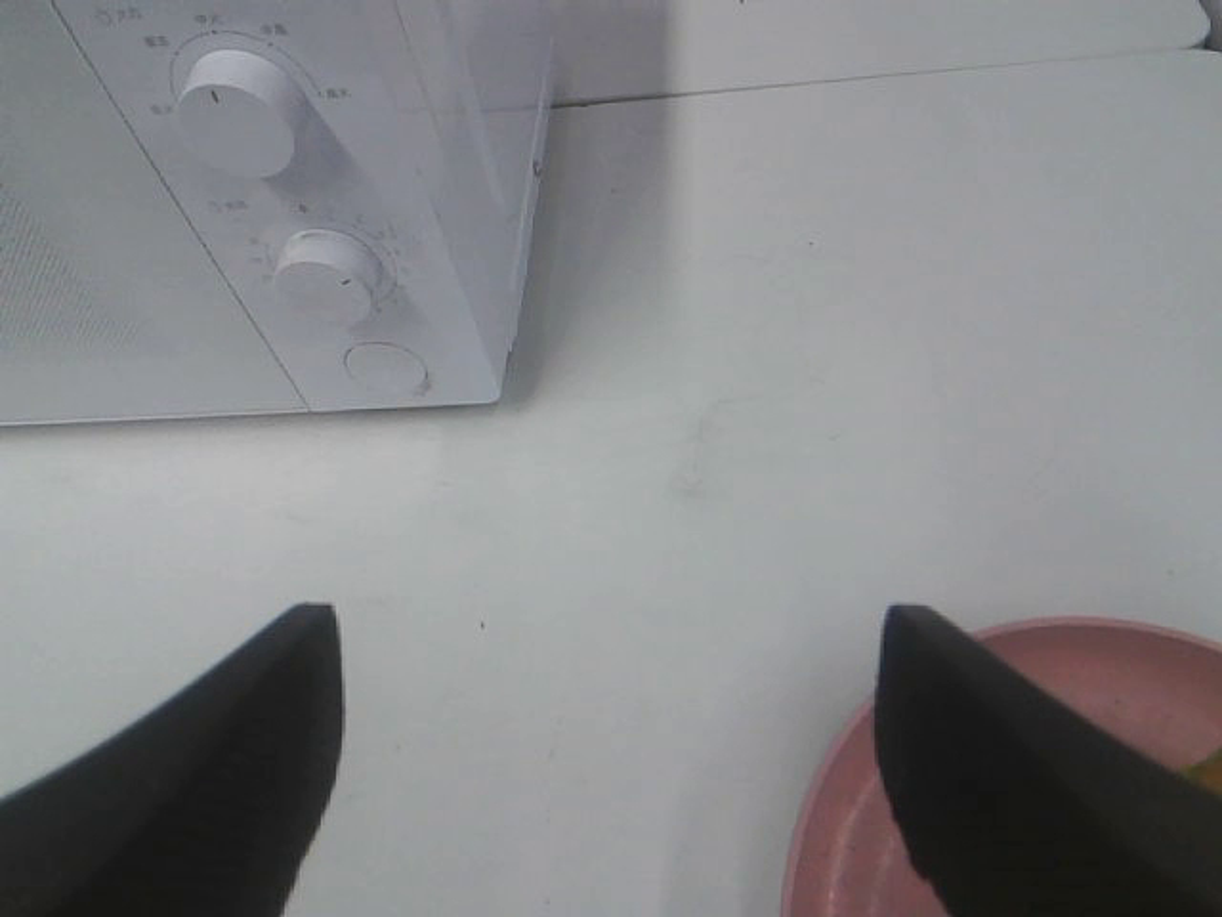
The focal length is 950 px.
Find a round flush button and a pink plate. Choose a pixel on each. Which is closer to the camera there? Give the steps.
Round flush button: pixel (384, 367), depth ≈ 41.6 cm
Pink plate: pixel (1148, 682), depth ≈ 32.4 cm
Depths: 32.4 < 41.6
Closer to the camera: pink plate
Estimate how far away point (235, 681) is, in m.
0.094
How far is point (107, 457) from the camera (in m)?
0.468
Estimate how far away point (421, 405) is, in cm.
43.8
